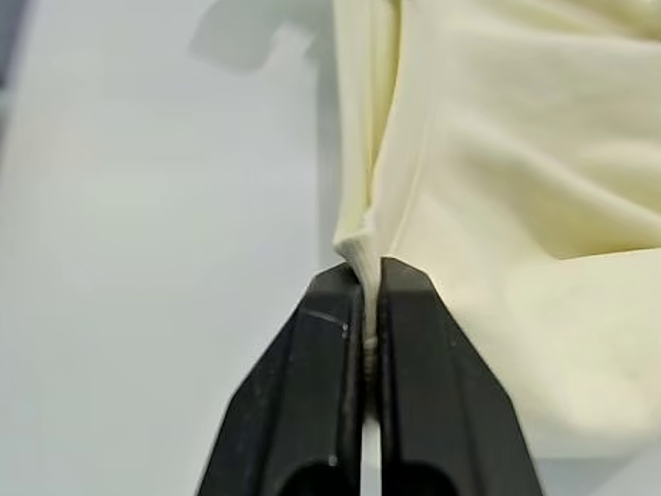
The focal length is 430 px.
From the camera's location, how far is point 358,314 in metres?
0.074

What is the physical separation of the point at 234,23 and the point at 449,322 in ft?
0.774

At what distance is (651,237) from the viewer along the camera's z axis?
14.6cm

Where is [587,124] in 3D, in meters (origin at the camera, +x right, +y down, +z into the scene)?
(0.105, -0.050, 0.166)

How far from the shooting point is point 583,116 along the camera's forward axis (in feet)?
0.548

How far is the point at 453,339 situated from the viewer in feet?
0.220

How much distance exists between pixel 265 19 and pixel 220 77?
0.155ft

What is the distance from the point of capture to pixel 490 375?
6.3 cm

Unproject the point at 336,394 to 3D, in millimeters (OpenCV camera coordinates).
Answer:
(1, 21, 62)

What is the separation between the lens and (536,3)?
19.4 cm

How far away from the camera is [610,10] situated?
197mm

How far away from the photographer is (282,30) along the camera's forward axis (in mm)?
242

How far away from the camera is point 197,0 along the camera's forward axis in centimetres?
25.5

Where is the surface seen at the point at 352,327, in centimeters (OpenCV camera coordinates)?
(0.4, 1.3, 7.1)
